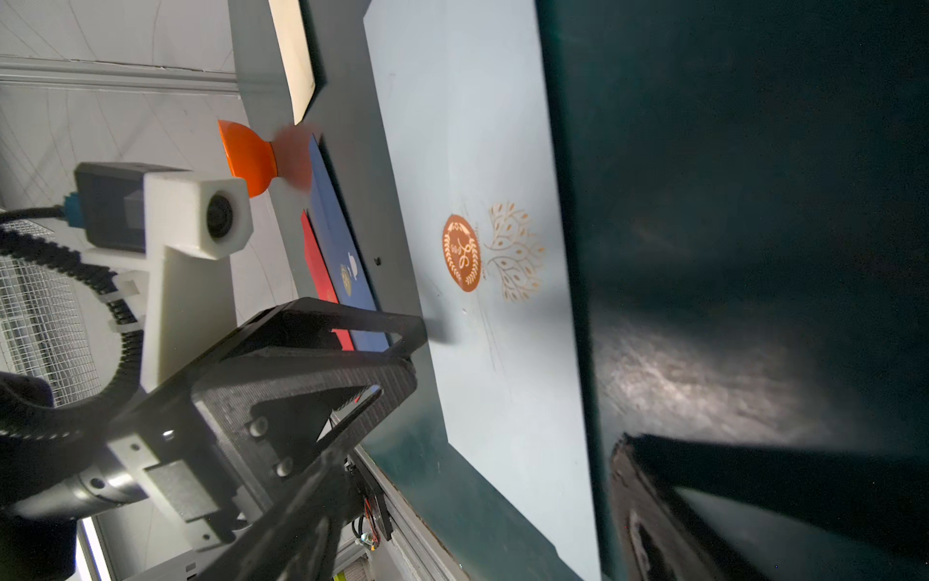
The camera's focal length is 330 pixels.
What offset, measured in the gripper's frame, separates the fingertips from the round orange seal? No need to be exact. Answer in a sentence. The round orange seal is 0 inches to the left, 2 inches up and 3 inches forward.
